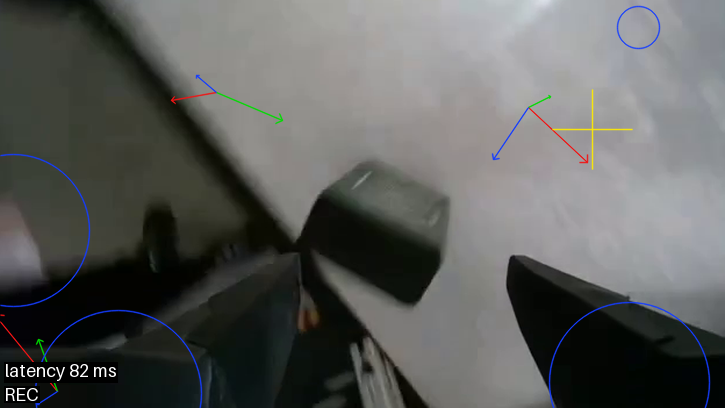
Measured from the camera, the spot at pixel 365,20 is 207 mm away.
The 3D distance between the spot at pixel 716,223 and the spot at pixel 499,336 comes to 132 mm.
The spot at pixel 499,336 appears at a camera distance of 242 mm.
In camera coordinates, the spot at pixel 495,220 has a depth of 221 mm.
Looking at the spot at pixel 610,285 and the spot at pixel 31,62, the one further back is the spot at pixel 31,62.
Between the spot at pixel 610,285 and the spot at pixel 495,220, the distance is 76 mm.
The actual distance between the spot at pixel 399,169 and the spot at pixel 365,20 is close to 85 mm.
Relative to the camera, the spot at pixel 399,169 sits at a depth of 225 mm.
